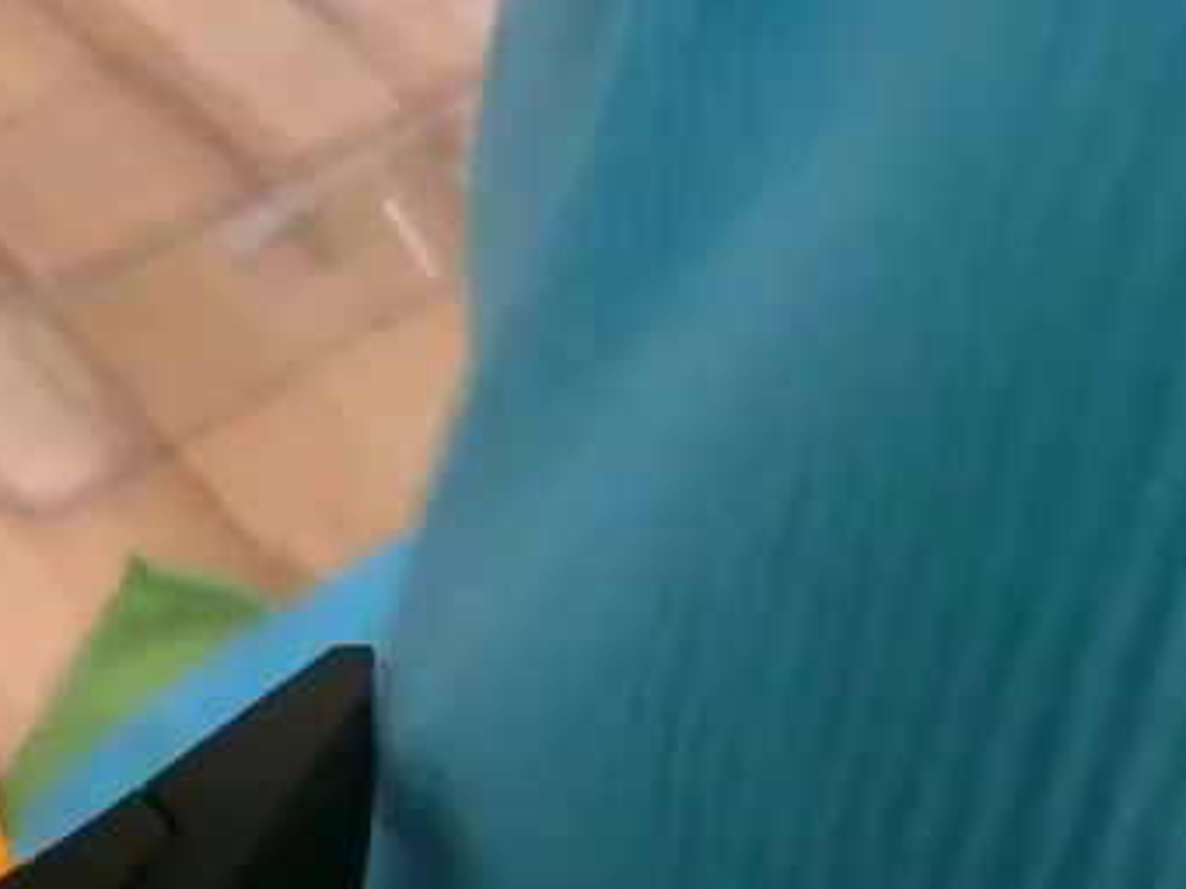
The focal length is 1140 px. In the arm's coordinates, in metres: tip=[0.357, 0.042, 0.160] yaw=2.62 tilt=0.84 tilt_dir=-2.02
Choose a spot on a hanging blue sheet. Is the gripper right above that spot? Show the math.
Hanging blue sheet: pixel (939, 488)
Going straight down, the gripper lands at: (578, 685)
Gap right in the image: about 0.021 m
Gap up in the image: about -0.002 m
Image right, in the arm's axes = (cos(yaw), sin(yaw)) = (cos(2.62), sin(2.62)) = (-0.867, 0.498)
Image up, in the arm's axes = (-sin(yaw), cos(yaw)) = (-0.498, -0.867)
Move = gap right * image right + gap up * image up = 0.021 * (-0.867, 0.498) + (-0.002) * (-0.498, -0.867) = (-0.017, 0.012) m
Goal = tip + move = (0.357, 0.042) + (-0.017, 0.012) = (0.340, 0.054) m
Distance to move = sqrt((-0.017)^2 + 0.012^2) = 0.021 m
Lined up (within 0.02 m)? 0.021 >= 0.02, so no
